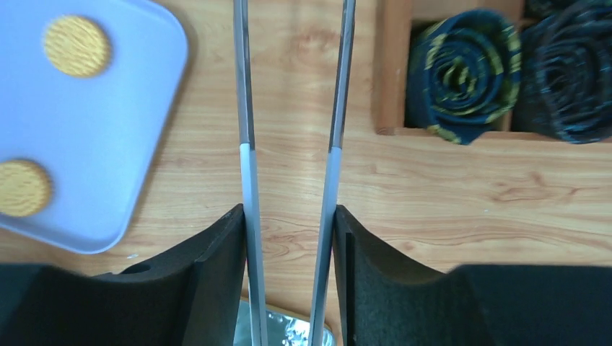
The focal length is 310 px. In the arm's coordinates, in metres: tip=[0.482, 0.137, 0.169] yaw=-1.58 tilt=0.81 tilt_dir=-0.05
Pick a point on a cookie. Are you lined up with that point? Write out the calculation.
Cookie: at (26, 191)
Where the gripper would land if it went straight down: (290, 184)
Gap right in the picture ≈ -0.223 m
Gap up in the picture ≈ -0.005 m
Picture right, in the arm's axes = (cos(yaw), sin(yaw)) = (cos(-1.58), sin(-1.58)) = (-0.009, -1.000)
Picture up, in the arm's axes = (-sin(yaw), cos(yaw)) = (1.000, -0.009)
Move = gap right × picture right + gap up × picture up = -0.223 × (-0.009, -1.000) + (-0.005) × (1.000, -0.009) = (-0.003, 0.223) m
New position = tip + move = (0.482, 0.137) + (-0.003, 0.223) = (0.479, 0.360) m
Length of the move = √((-0.003)² + 0.223²) = 0.223 m
Lined up (within 0.02 m)? 0.223 ≥ 0.02, so no
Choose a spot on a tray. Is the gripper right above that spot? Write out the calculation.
Tray: at (81, 125)
Where the gripper would land if it went straight down: (290, 184)
Gap right in the picture ≈ -0.179 m
Gap up in the picture ≈ 0.050 m
Picture right, in the arm's axes = (cos(yaw), sin(yaw)) = (cos(-1.58), sin(-1.58)) = (-0.009, -1.000)
Picture up, in the arm's axes = (-sin(yaw), cos(yaw)) = (1.000, -0.009)
Move = gap right × picture right + gap up × picture up = -0.179 × (-0.009, -1.000) + 0.050 × (1.000, -0.009) = (0.052, 0.179) m
New position = tip + move = (0.482, 0.137) + (0.052, 0.179) = (0.534, 0.316) m
Length of the move = √(0.052² + 0.179²) = 0.186 m
Lined up (within 0.02 m)? 0.186 ≥ 0.02, so no
